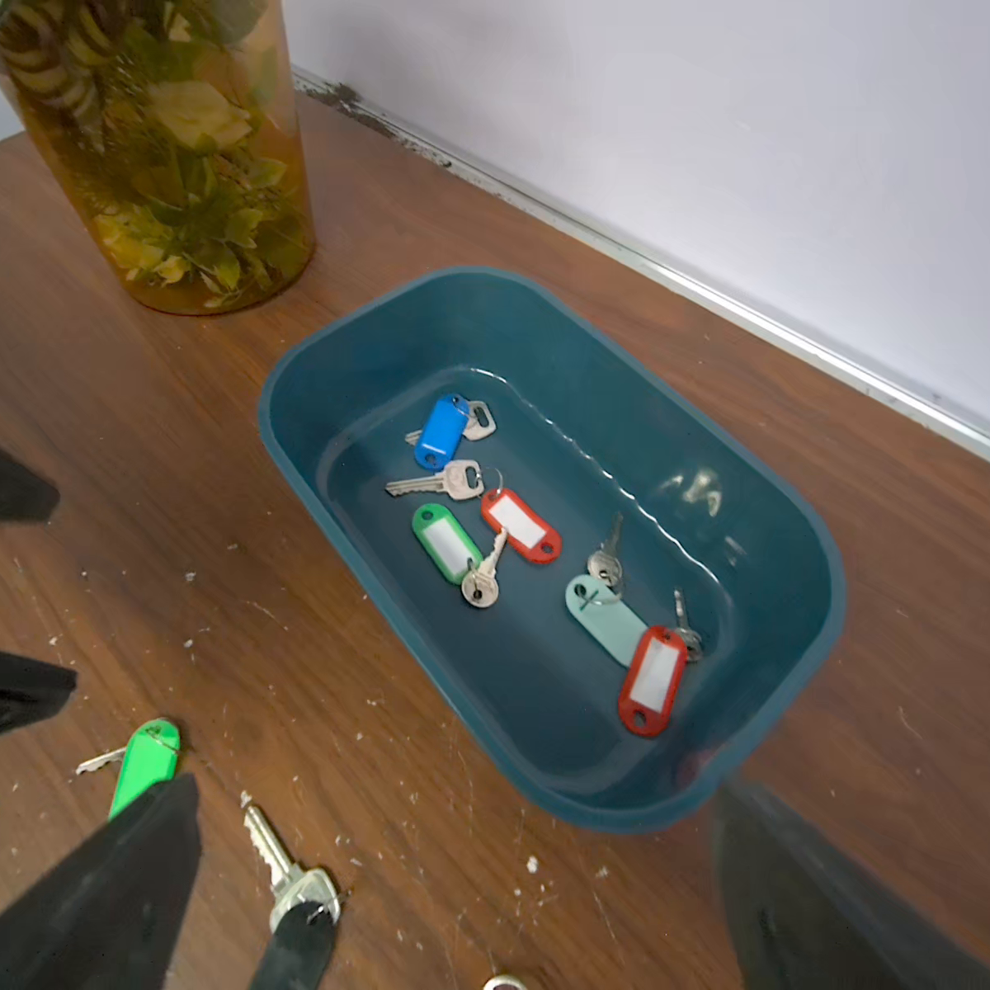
1. Determine if the green-tagged key at (x=453, y=551) sits right or left of the green tag at (x=156, y=740) in the picture. Return JSON.
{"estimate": "right"}
2. If someone slid the green tag at (x=156, y=740) over to the green-tagged key at (x=453, y=551), would it travel up or down in the frame? Return JSON.
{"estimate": "up"}
3. Which direction in the image, down or up, should the green-tagged key at (x=453, y=551) be moved toward the plant pot at (x=151, y=94)? Return JSON.
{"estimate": "up"}
4. Moving the green-tagged key at (x=453, y=551) horizontally to reach the plant pot at (x=151, y=94): right or left? Return JSON.
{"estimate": "left"}
5. Hey, the gripper's getting a bit close to the red tag at (x=651, y=685) — which way should it scoot sideways to line up? Return JSON.
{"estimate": "right"}
